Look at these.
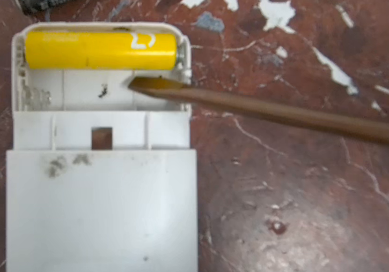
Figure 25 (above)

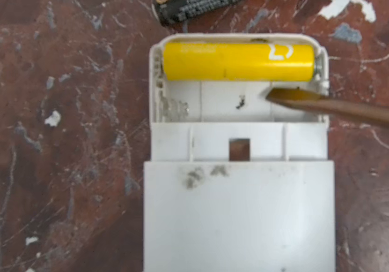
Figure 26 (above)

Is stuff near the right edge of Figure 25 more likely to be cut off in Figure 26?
yes
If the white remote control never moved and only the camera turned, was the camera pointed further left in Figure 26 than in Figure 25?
yes
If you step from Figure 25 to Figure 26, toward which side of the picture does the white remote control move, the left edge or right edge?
right edge
